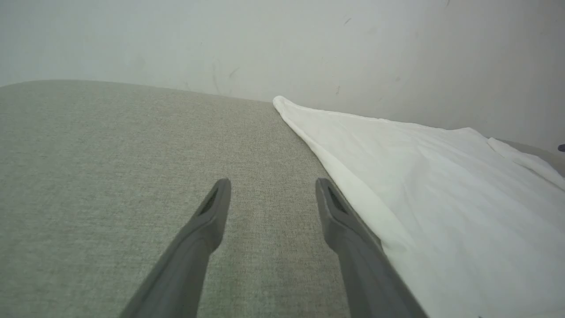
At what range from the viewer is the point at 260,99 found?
1.554ft

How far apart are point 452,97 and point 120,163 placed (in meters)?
0.64

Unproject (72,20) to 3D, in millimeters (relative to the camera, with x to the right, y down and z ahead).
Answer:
(-360, -231, 359)

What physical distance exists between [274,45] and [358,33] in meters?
0.16

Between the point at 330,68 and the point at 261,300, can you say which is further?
the point at 330,68

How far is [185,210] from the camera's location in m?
0.14

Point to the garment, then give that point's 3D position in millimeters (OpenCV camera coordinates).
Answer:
(442, 198), at (141, 39, 189)

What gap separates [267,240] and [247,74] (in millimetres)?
376

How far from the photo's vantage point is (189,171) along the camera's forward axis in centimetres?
17.0

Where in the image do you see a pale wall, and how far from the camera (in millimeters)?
(282,39), 402 millimeters

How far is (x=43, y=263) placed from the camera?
0.10m

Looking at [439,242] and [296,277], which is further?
[439,242]

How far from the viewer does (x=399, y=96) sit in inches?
19.41

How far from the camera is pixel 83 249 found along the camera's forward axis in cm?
11.2

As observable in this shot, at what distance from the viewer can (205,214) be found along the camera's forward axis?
3.20 inches

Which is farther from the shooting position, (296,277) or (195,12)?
(195,12)

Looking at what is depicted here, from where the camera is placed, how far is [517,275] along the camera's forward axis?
0.14m

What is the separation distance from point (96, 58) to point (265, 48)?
319 mm

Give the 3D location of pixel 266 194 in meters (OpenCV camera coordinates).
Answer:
(-0.010, 0.030, 0.162)
